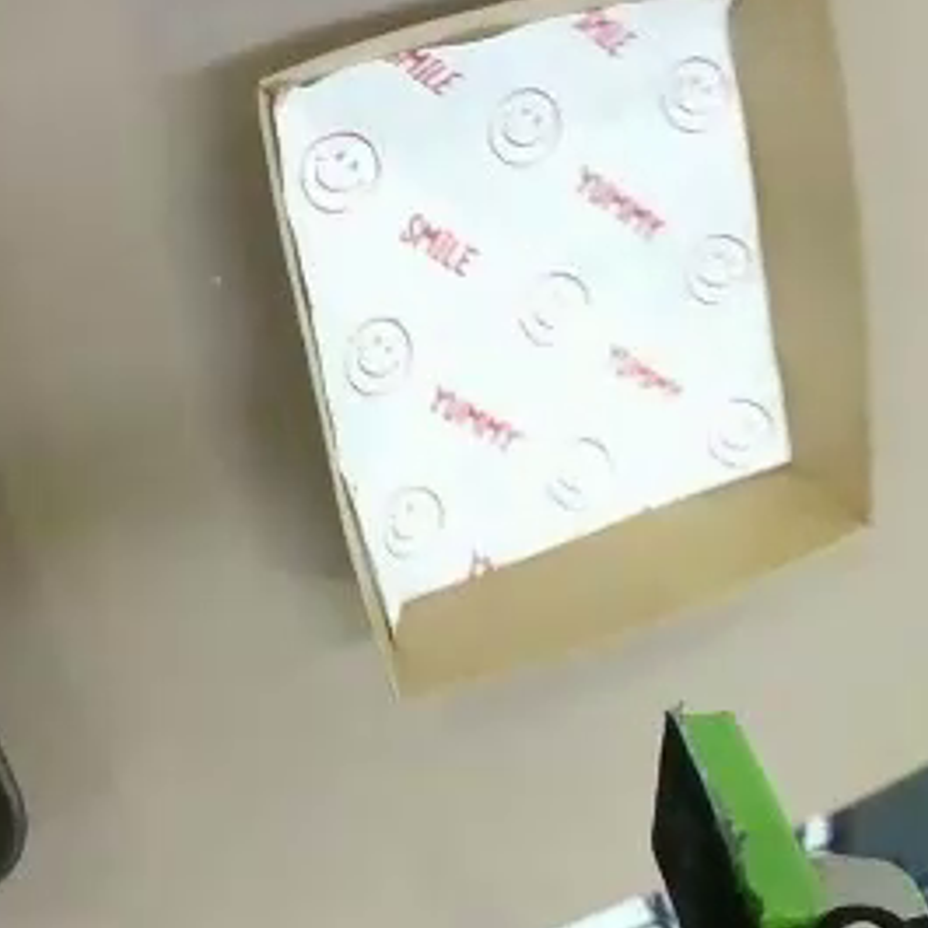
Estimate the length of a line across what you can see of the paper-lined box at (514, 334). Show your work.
Actual span ≈ 13.3 cm
Edge pixels: (314, 376), (860, 263)
Apparent span = sqrt((860 - 314)^2 + (376 - 263)^2) = 558 px
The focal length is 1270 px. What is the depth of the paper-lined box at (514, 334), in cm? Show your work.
Depth = focal length * actual span / apparent span = 1270 * 13.3 / 558 = 30.3 cm
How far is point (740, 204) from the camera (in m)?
0.301
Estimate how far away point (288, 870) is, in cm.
32.5
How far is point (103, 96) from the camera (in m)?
0.257
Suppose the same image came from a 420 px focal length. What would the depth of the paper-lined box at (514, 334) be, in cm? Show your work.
Depth = focal length * actual span / apparent span = 420 * 13.3 / 558 = 10.0 cm
